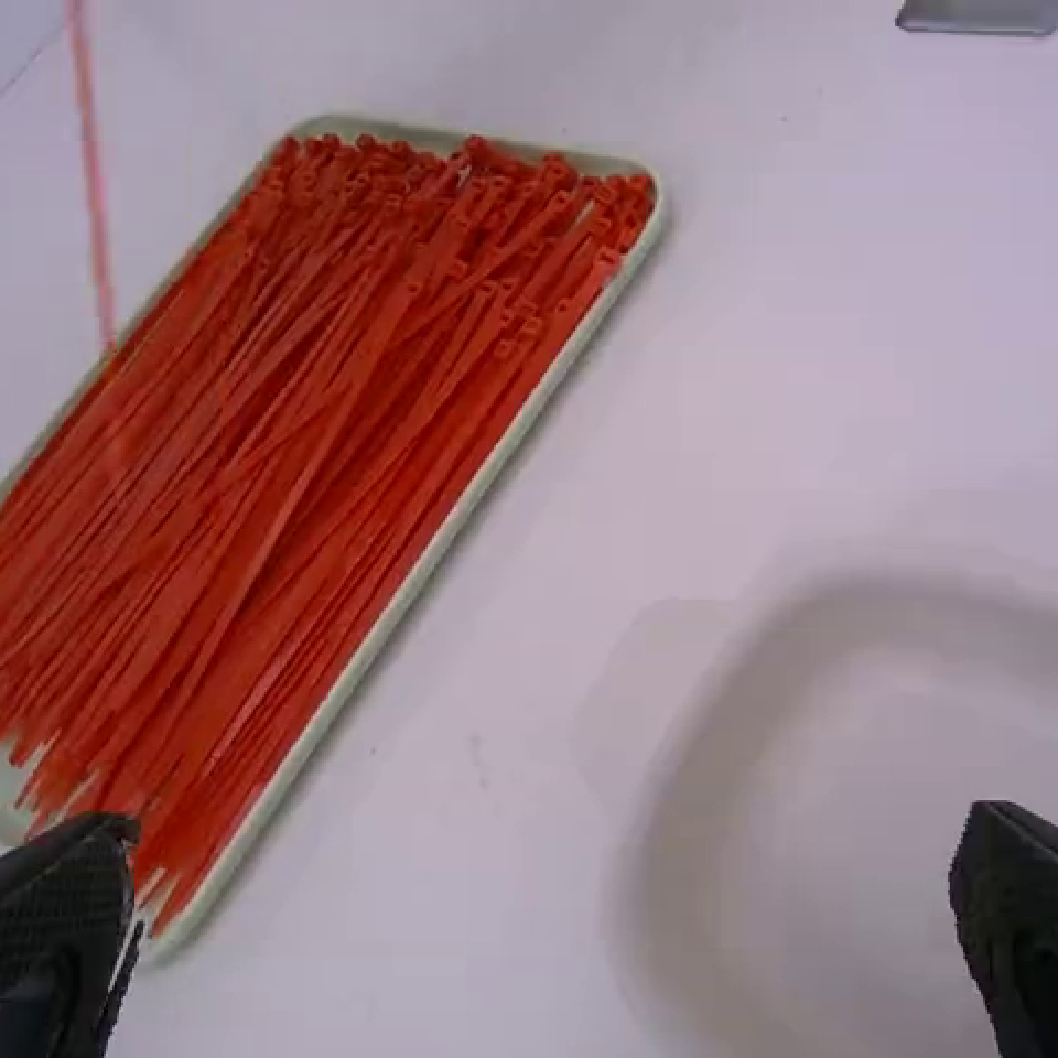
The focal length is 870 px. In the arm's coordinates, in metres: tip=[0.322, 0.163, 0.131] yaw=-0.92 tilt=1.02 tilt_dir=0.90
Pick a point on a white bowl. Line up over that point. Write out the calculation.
White bowl: pixel (935, 748)
Going straight down, the gripper lands at: (780, 958)
Error right in the image ≈ 0.049 m
Error up in the image ≈ 0.051 m
Image right, in the arm's axes = (cos(yaw), sin(yaw)) = (cos(-0.92), sin(-0.92)) = (0.606, -0.796)
Image up, in the arm's axes = (-sin(yaw), cos(yaw)) = (0.796, 0.606)
Move = error right × image right + error up × image up = 0.049 × (0.606, -0.796) + 0.051 × (0.796, 0.606) = (0.070, -0.008) m
New position = tip + move = (0.322, 0.163) + (0.070, -0.008) = (0.392, 0.155) m
Distance to move = √(0.070² + (-0.008)²) = 0.070 m
Lined up before the move (within 0.02 m)? 0.070 ≥ 0.02, so no
